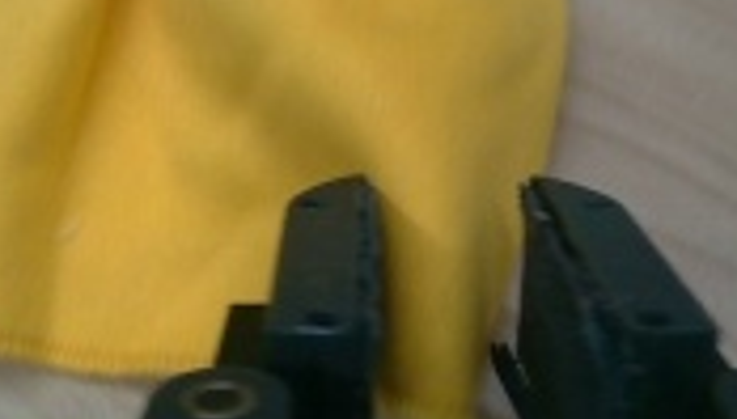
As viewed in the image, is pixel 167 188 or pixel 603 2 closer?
pixel 167 188

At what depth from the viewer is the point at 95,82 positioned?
0.442ft

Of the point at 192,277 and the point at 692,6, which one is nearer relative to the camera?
the point at 192,277

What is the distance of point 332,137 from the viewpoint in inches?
4.28

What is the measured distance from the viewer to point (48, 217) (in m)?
0.124

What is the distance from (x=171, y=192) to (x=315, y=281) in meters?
0.048

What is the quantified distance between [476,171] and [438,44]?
0.018m

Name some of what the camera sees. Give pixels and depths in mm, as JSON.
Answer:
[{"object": "skirt", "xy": [108, 86], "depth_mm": 135}]

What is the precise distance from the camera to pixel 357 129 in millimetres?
106

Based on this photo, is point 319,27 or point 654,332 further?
point 319,27

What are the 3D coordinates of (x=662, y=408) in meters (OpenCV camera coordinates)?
(0.024, 0.016, 0.076)

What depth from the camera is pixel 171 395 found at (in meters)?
0.071

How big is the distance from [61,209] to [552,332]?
72mm

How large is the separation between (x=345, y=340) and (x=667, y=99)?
0.271ft

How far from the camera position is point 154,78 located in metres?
0.133

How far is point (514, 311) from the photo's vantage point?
10.8 cm

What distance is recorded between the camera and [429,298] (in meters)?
0.098

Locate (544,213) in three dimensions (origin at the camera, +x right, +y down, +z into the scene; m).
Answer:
(0.018, 0.000, 0.096)
